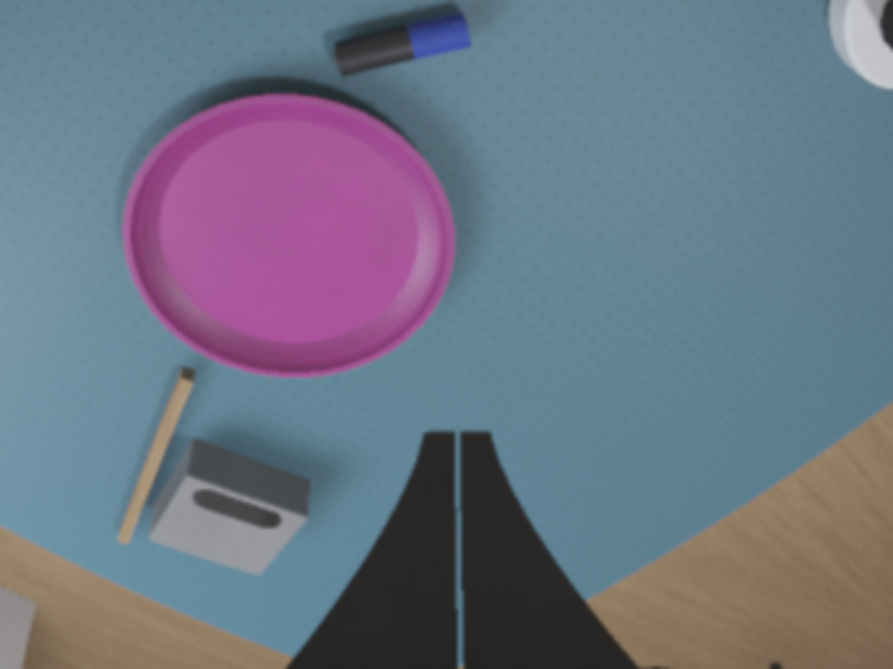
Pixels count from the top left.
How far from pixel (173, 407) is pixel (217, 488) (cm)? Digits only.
6
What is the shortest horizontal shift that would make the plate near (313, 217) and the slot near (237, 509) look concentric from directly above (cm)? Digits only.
21
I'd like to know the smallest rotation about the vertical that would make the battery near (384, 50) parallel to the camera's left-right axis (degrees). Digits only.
12
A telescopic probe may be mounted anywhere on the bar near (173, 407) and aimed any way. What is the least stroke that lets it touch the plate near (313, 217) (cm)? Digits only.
3
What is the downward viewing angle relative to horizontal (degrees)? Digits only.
50
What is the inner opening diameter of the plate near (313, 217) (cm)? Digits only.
18
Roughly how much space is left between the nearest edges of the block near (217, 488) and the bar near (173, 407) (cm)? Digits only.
1
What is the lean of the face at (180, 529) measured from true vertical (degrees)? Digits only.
90
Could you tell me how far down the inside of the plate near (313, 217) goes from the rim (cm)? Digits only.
1
